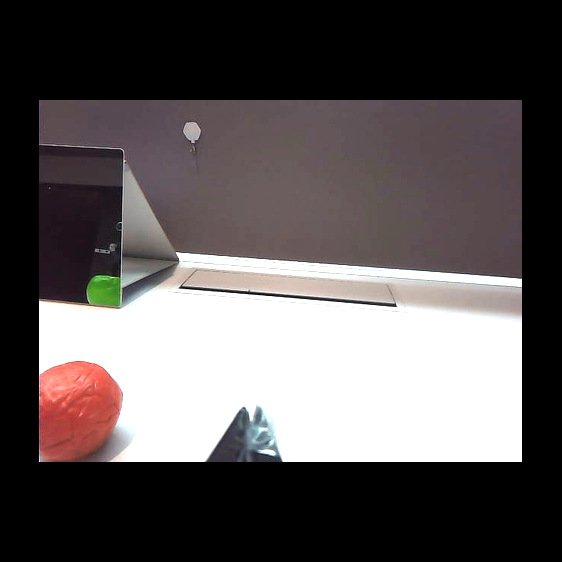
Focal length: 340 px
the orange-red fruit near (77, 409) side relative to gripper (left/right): Left
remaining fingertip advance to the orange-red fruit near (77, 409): 10 cm
